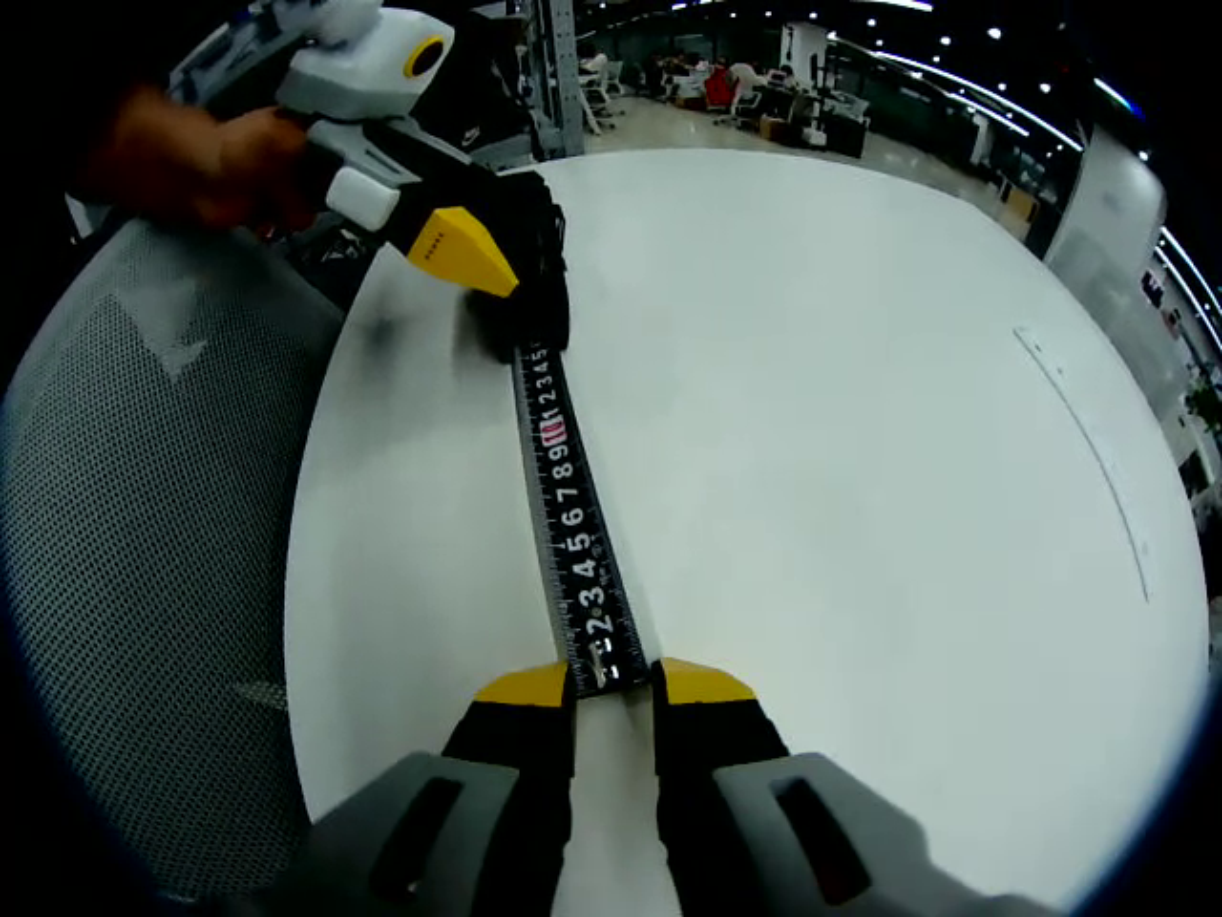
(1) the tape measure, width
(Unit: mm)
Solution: 24mm
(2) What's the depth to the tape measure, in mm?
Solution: 122mm
